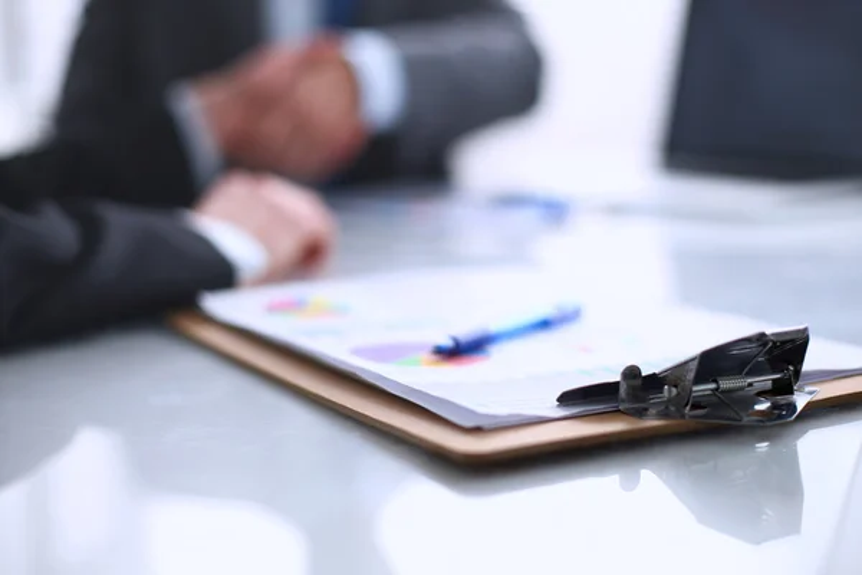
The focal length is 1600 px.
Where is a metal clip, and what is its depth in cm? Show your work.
Location: (726, 383)
Edges: (619, 400), (800, 371)
Size in the image = sqrt((800 - 619)^2 + (400 - 371)^2) = 183 px
Actual size ≈ 9.3 cm
Distance from the camera = focal length * actual size / size in the image = 1600 * 9.3 / 183 = 81.3 cm
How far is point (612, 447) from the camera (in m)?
0.791
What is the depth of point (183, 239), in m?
1.092
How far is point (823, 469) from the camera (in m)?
0.770
